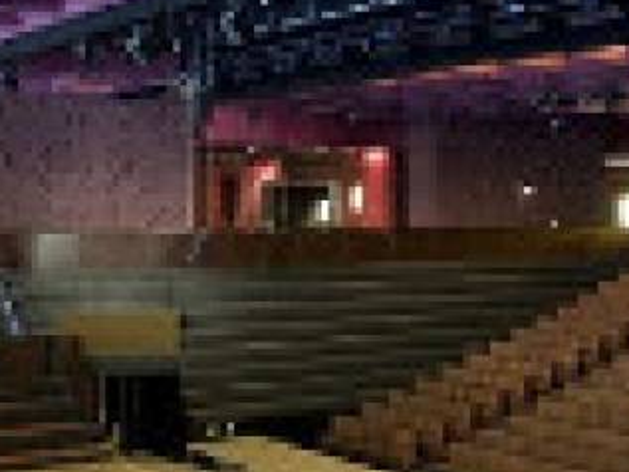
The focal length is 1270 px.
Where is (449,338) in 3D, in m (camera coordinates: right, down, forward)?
(1.89, 1.45, 18.23)

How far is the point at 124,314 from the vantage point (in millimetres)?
16304

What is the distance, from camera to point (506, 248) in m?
20.1

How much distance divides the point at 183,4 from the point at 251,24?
126 cm

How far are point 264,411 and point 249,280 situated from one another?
2094 mm

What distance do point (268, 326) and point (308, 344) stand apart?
1.94ft

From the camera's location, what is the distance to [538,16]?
11.8 meters

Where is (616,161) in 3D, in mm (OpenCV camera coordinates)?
(6132, -1530, 26549)

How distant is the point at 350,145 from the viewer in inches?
951

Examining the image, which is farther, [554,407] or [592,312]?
[592,312]

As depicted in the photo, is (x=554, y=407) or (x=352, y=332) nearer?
(x=554, y=407)

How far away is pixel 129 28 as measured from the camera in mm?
12681

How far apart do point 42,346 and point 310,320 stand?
13.4 ft

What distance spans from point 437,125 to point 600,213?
431 centimetres

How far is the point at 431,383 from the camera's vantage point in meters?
16.6

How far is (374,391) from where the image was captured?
1700cm

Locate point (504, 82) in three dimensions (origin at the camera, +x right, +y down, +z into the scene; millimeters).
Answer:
(2681, -2188, 18271)

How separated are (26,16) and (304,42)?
3.10 meters

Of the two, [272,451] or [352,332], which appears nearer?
[272,451]

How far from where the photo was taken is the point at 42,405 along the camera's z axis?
14598 millimetres

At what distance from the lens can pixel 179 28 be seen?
1262 cm
